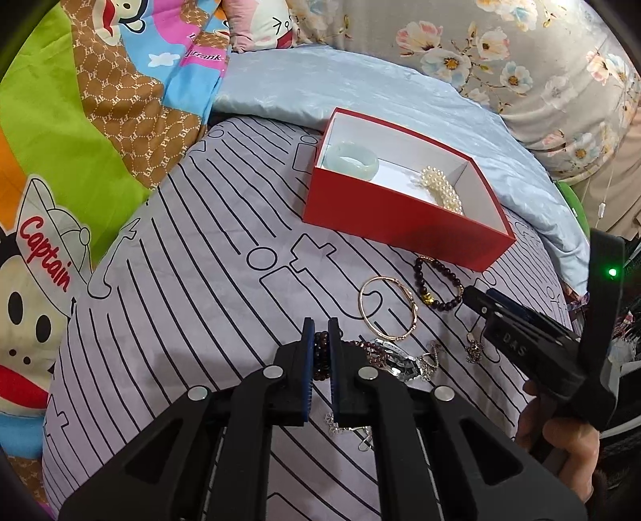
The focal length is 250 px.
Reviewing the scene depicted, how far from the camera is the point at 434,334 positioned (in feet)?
0.66

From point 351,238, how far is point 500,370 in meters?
0.22

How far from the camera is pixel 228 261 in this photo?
19.9 centimetres

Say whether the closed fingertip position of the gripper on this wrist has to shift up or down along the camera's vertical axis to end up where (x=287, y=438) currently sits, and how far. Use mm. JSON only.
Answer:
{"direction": "down", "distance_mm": 86}

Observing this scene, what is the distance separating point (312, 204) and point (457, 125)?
582 mm

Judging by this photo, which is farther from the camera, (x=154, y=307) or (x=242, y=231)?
(x=242, y=231)

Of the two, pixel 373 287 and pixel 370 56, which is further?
pixel 370 56

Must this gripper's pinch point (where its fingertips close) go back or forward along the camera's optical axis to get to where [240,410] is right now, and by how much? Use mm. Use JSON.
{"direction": "back", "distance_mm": 77}

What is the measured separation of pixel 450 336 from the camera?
8.03 inches

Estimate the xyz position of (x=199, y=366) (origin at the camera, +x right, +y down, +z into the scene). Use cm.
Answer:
(-8.6, 7.5, 14.7)

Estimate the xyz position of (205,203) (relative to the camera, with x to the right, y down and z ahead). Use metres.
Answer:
(-0.117, -0.058, 0.228)

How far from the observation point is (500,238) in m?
0.21

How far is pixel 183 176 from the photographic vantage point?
244 millimetres

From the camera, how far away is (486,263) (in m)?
0.24

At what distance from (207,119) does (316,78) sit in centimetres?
28.6

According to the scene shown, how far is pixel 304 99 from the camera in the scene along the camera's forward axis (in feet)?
1.17

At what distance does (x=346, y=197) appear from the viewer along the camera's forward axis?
20.9cm

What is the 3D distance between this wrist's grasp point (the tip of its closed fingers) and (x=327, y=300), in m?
0.07

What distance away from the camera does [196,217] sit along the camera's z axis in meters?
0.22

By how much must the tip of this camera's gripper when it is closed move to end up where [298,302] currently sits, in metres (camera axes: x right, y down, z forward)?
(-0.017, -0.002, 0.062)

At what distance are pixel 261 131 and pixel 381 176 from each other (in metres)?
0.19

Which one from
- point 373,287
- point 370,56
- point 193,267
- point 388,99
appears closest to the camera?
point 193,267

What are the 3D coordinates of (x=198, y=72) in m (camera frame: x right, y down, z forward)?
(-0.227, -0.350, 0.318)

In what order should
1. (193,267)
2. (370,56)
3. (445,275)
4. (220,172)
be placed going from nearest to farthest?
1. (193,267)
2. (445,275)
3. (220,172)
4. (370,56)

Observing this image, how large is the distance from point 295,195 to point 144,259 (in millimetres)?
169

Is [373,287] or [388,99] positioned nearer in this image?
[373,287]

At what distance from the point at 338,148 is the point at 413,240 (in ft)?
0.57
